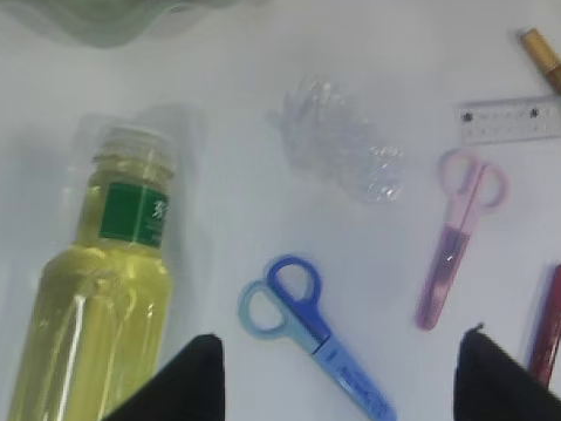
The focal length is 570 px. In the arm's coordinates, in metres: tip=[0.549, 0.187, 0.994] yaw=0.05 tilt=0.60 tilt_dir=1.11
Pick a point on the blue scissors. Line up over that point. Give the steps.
Blue scissors: pixel (319, 340)
Where the gripper would land: (212, 329)
Error right in the picture ≈ 0.062 m
Error up in the picture ≈ -0.006 m
Picture right, in the arm's axes = (cos(yaw), sin(yaw)) = (cos(0.05), sin(0.05)) = (0.999, 0.050)
Picture up, in the arm's axes = (-sin(yaw), cos(yaw)) = (-0.050, 0.999)
Move = error right * picture right + error up * picture up = 0.062 * (0.999, 0.050) + (-0.006) * (-0.050, 0.999) = (0.062, -0.003) m
Goal = tip + move = (0.549, 0.187) + (0.062, -0.003) = (0.611, 0.184) m
Length of the move = sqrt(0.062^2 + (-0.003)^2) = 0.062 m
Lined up before moving (within 0.02 m)? 0.062 >= 0.02, so no
